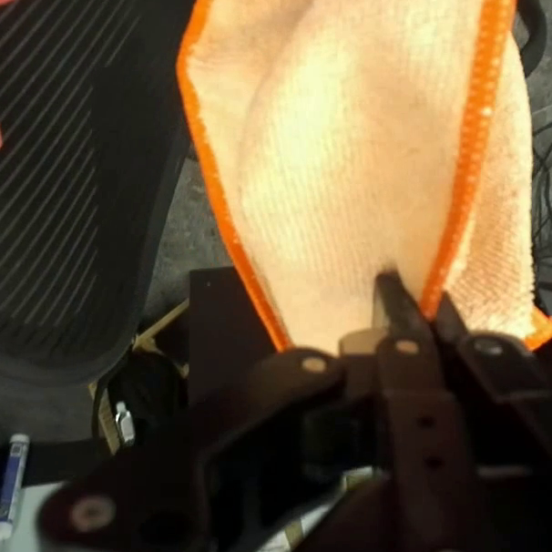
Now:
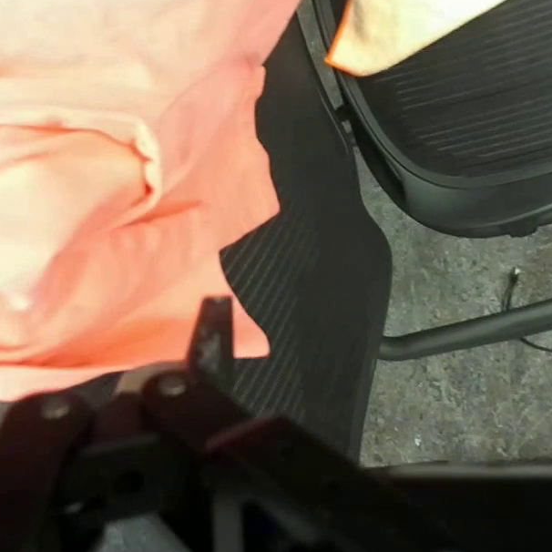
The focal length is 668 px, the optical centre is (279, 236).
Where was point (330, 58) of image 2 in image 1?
out of view
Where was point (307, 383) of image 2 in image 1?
[101, 181]
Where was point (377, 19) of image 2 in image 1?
out of view
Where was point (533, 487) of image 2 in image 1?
on the gripper
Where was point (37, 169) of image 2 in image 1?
out of view
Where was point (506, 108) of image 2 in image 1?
out of view
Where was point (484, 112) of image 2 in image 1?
out of view
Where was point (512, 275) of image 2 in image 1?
hidden
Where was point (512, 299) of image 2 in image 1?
hidden
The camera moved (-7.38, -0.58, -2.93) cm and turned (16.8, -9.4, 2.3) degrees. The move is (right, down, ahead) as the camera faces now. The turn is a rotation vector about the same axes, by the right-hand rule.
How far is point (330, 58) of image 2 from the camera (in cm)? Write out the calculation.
Same point in image 1: out of view, so can't triangulate
Depth ≈ 76.6 cm
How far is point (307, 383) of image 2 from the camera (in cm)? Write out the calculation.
Same point in image 1: (101, 181)
Lens distortion: small
With the camera's turn undone = (101, 181) rotated by (-16.8, 9.4, -2.3) degrees = (215, 383)
Disparity in x = 215 - 307 = -92 px
Pixels from centre = 215 - 279 = -64 px
Depth = (focal length · move right - pixels from centre · move ahead) / disparity = (668 · (-7.38) - (-64) · (-2.93)) / (-92) = (-4929.84 - 187.52) / (-92) = -5117.36 / (-92) = 55.6 cm
